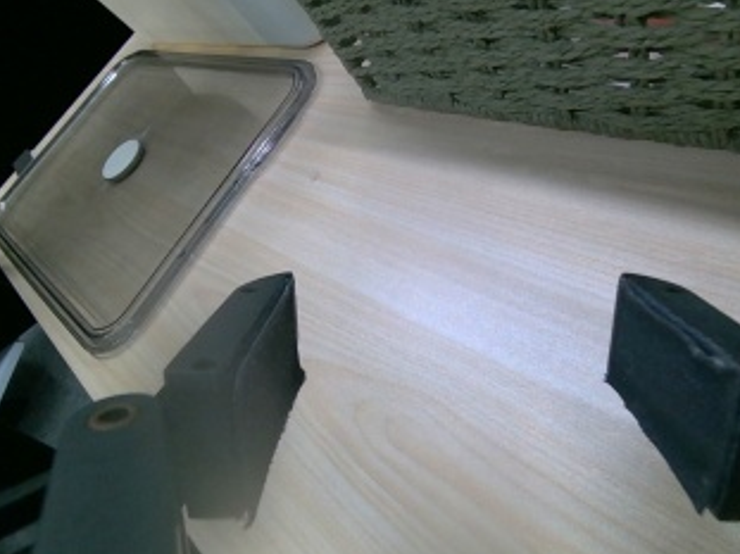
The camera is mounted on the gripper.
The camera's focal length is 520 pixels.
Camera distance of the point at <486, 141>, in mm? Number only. 207
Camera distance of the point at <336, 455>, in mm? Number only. 175
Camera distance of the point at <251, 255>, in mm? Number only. 254
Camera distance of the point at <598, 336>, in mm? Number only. 146
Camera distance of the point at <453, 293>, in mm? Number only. 181
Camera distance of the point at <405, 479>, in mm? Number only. 158
